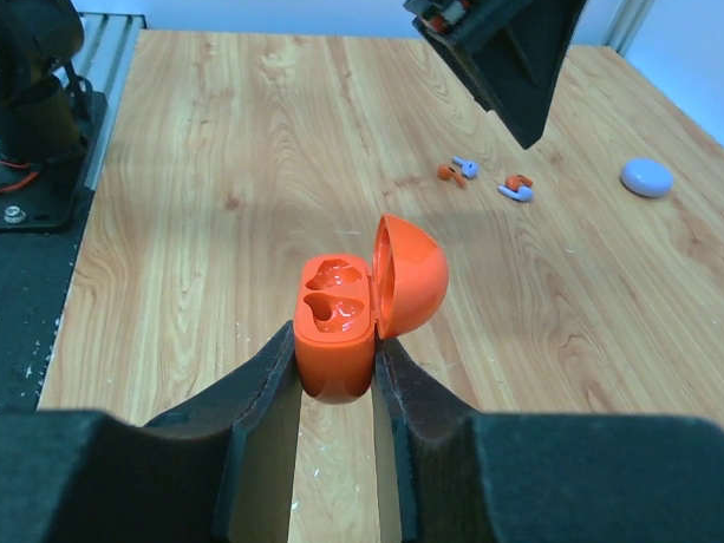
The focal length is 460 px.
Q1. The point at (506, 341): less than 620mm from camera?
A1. yes

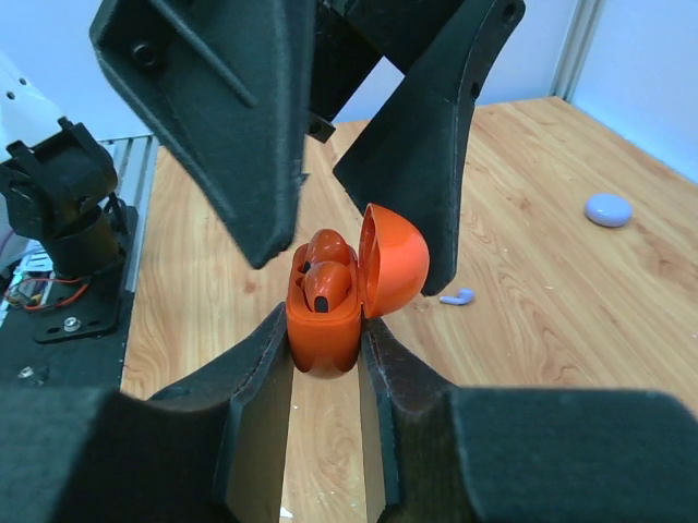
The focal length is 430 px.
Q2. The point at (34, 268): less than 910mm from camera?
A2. yes

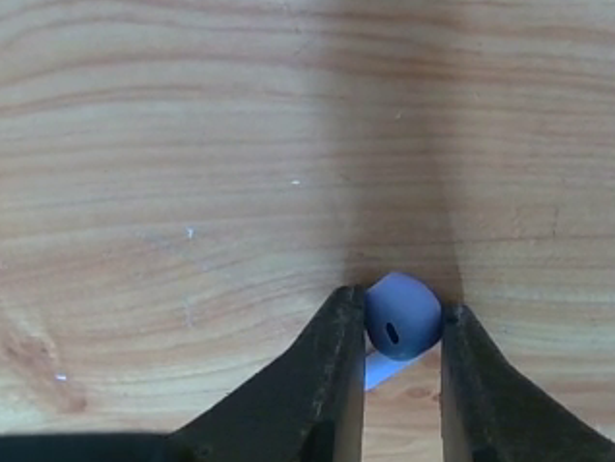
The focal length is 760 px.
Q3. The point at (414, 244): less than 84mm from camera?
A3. no

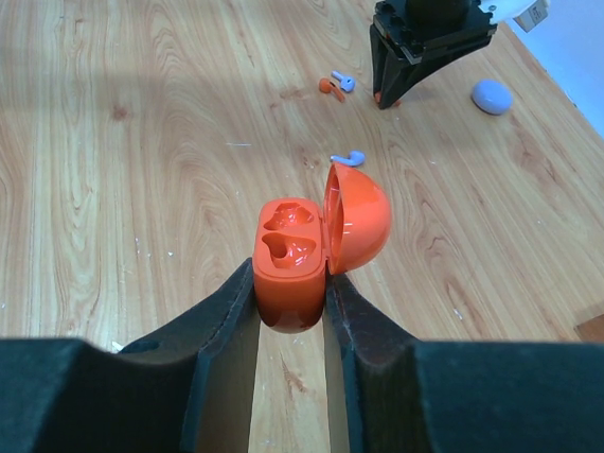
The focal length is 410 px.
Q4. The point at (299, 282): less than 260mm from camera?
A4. yes

